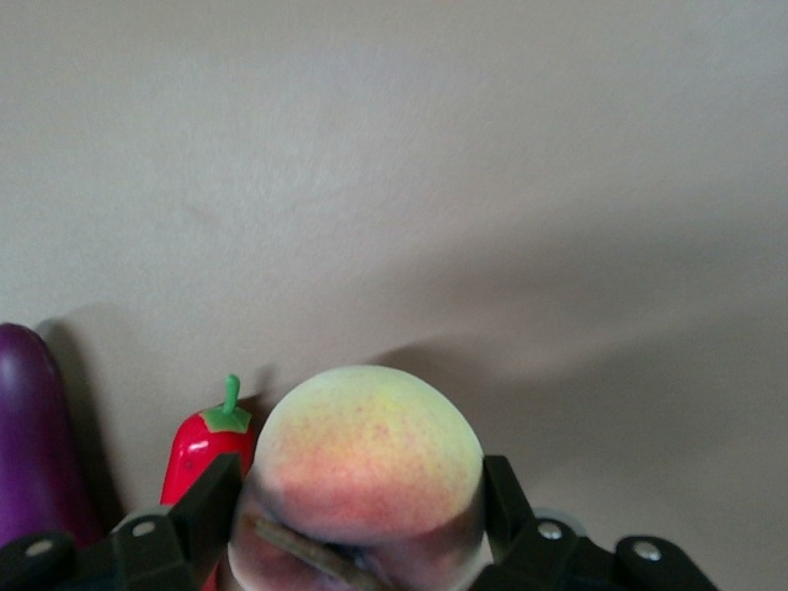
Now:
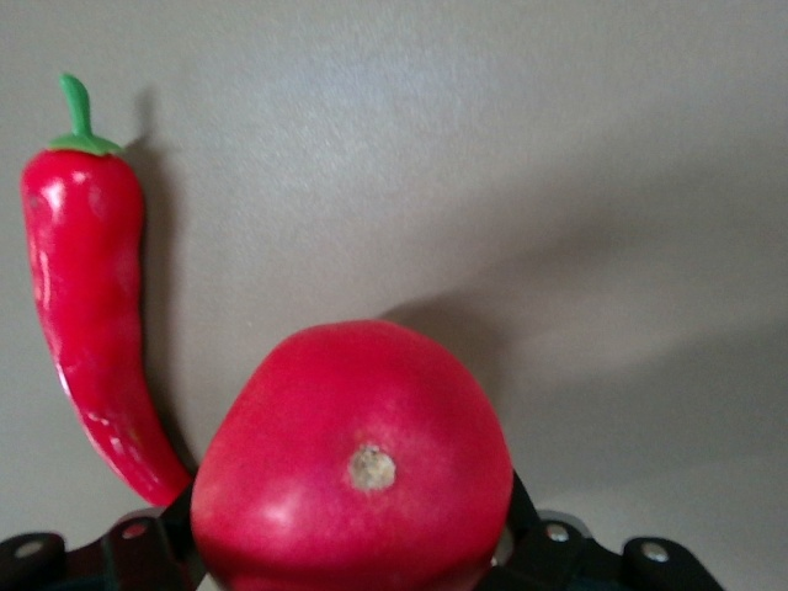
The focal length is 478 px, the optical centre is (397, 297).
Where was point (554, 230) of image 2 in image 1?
[554, 497]
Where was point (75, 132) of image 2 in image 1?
[223, 407]
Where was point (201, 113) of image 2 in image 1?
hidden
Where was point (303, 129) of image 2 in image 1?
hidden
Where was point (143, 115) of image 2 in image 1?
[261, 378]
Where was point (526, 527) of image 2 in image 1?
on the gripper
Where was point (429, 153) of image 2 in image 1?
[477, 439]
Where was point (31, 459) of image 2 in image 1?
out of view
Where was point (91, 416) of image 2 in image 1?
out of view
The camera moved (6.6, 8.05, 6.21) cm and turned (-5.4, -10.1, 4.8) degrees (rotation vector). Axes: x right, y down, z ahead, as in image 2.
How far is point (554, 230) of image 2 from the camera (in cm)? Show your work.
Same point in image 1: (554, 497)
Lens distortion: small
Without the rotation = (554, 497) rotated by (5.4, 10.1, -4.8) degrees = (662, 442)
Shift in y = 442 − 230 = 212 px
Pixels from centre = 442 − 297 = 145 px
Depth = (focal length × move down − pixels from centre × move ahead) / shift = (478 × 8.05 − 145 × 6.21) / 212 = (3847.9 − 900.45) / 212 = 2947.45 / 212 = 13.9 cm
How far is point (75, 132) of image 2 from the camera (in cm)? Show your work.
Same point in image 1: (223, 407)
Lens distortion: small
Without the rotation = (223, 407) rotated by (5.4, 10.1, -4.8) degrees = (323, 366)
Shift in x = 323 − 75 = 248 px
Pixels from centre = 323 − 397 = -74 px
Depth = (focal length × move right − pixels from centre × move ahead) / shift = (478 × 6.6 − (-74) × 6.21) / 248 = (3154.8 − (-459.54)) / 248 = 3614.34 / 248 = 14.6 cm
